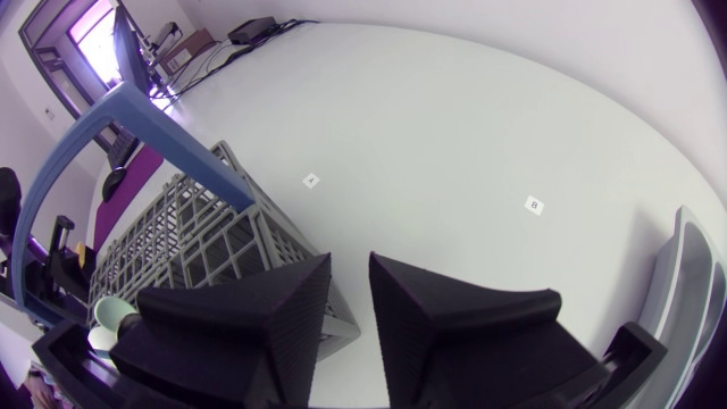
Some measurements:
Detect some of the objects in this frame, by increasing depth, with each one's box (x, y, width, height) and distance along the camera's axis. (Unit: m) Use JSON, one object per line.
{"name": "white paper label", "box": [525, 195, 19, 21], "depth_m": 0.196}
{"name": "white paper label", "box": [168, 49, 24, 23], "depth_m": 1.514}
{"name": "brown cardboard box", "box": [160, 28, 55, 47], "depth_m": 1.551}

